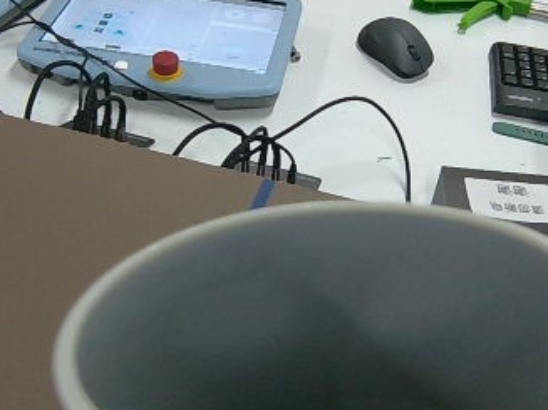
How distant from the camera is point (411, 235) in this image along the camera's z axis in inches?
6.13

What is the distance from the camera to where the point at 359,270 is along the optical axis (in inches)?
6.33

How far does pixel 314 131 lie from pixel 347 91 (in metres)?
0.090

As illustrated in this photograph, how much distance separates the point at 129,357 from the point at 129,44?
2.551 ft

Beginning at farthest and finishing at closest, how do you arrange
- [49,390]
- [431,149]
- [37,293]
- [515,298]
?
[431,149] → [37,293] → [49,390] → [515,298]

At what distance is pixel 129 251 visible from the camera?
55.9 centimetres

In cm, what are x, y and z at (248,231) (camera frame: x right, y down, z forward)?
(-0.5, 0.5, 15.6)

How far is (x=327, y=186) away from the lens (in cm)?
77.4

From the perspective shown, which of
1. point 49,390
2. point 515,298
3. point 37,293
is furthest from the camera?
point 37,293

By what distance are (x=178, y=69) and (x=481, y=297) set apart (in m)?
0.712

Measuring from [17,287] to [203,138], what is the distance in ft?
1.047

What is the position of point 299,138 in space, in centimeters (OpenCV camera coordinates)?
(2.7, -7.2, 82.8)

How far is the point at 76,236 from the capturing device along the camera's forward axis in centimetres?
56.4

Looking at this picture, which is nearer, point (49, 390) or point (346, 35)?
point (49, 390)

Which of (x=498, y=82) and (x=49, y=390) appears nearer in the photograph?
(x=49, y=390)

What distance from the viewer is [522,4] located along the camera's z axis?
41.15 inches

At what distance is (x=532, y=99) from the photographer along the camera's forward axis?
88.3 cm

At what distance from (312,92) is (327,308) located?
2.429 feet

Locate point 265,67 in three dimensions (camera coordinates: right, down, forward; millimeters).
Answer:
(-9, -155, 864)

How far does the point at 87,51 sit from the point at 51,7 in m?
0.107

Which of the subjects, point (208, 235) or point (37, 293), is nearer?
point (208, 235)

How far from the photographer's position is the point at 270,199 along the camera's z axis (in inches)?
23.81

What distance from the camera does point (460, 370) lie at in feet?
0.526
